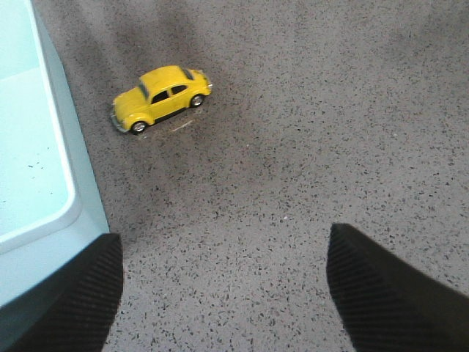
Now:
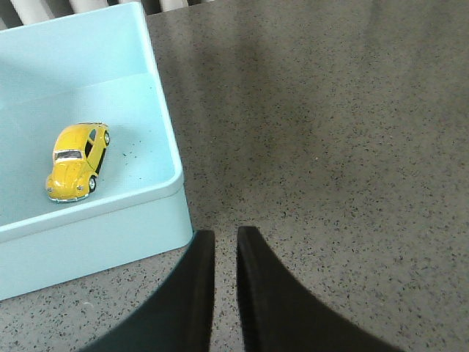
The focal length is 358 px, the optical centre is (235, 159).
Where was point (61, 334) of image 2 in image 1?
out of view
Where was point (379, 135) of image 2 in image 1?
[311, 112]
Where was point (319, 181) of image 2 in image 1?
[251, 171]
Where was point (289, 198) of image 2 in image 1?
[221, 195]
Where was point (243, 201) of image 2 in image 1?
[171, 205]
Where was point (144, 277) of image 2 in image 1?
hidden
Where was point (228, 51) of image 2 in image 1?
[144, 29]
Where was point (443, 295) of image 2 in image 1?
hidden
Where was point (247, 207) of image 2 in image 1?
[175, 211]
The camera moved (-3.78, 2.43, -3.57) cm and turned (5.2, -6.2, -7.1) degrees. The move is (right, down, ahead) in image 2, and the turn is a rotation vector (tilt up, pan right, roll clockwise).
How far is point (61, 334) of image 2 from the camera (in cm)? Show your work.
Same point in image 1: out of view, so can't triangulate
Depth by eye ≈ 29.5 cm
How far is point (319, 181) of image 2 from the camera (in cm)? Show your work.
Same point in image 1: (251, 171)
Lens distortion: small
Corrected for the turn = (251, 171) rotated by (-5.2, 6.2, 7.1) degrees = (287, 208)
Parallax in x = 287 - 319 = -32 px
Pixels from centre = 287 - 235 = 52 px
Depth = (focal length · move right - pixels from centre · move ahead) / parallax = (358 · (-3.78) - 52 · (-3.57)) / (-32) = (-1353.24 - (-185.64)) / (-32) = -1167.6 / (-32) = 36.5 cm
